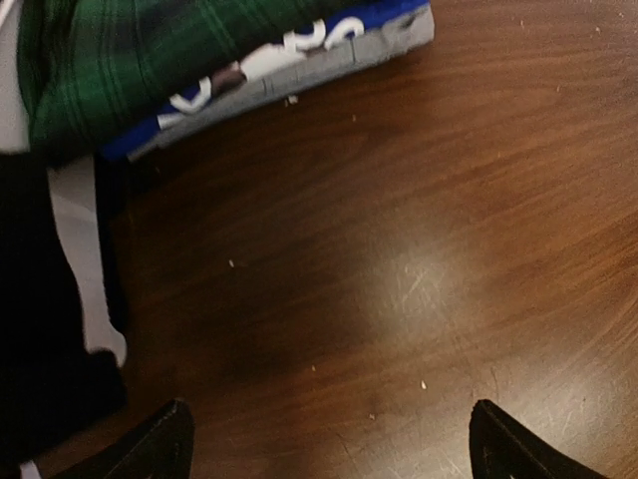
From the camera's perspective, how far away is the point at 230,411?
0.203 metres

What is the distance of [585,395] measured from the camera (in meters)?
0.183

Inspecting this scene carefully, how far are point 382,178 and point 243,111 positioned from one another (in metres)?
0.128

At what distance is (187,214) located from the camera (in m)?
0.240

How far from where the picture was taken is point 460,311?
208 mm

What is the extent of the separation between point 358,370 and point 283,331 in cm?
5.5

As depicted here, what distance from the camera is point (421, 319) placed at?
0.686 feet

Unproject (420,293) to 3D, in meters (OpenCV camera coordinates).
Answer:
(0.061, 0.029, 0.213)

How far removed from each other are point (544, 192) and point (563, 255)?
5.2 centimetres

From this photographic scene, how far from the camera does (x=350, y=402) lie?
0.199 m

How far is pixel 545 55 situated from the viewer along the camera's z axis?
0.852ft

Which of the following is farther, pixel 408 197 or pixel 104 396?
pixel 408 197

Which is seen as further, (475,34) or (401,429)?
(475,34)

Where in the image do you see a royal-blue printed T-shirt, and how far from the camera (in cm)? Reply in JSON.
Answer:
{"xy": [289, 42], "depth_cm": 18.5}

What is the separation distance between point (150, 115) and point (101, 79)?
1.66 inches

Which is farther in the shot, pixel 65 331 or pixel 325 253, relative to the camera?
pixel 325 253

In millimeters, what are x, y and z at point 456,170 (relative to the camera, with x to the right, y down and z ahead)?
(96, -59, 233)

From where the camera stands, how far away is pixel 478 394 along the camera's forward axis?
0.193 m
